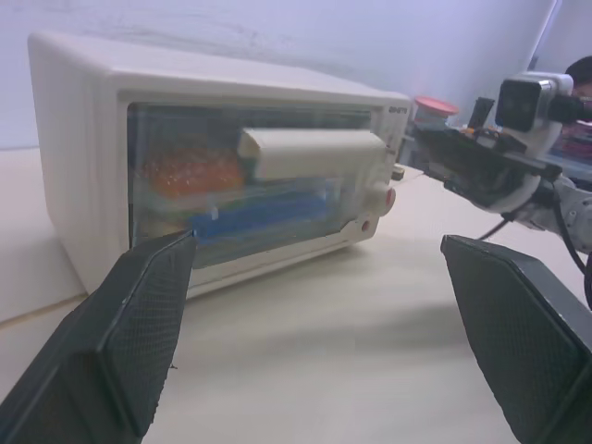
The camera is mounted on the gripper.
> What's the distance to the point at 328,144 from the camera position? Answer in a sentence.
That's 29.1 cm.
> Quick one: how much further out is the point at 552,134 than the point at 168,249? Answer in a sentence.
My estimate is 21.7 cm.
> how about the point at 501,258, is it farther than 6 cm from the camera
Answer yes or no.
Yes.
> Is it the case that the point at 464,137 lies farther from the camera than the point at 116,413? Answer yes or no.
Yes.
> The point at 497,394 is how far from the camera? Tell me briefly.
Maybe 7.6 cm.
> How far apart, point to point, are the point at 552,134 and the point at 328,144? Answer in a sentence.
They're about 18.6 cm apart.
> Find the distance between the point at 116,413 and the point at 464,137. Tell me briefly.
Roughly 32.9 cm.
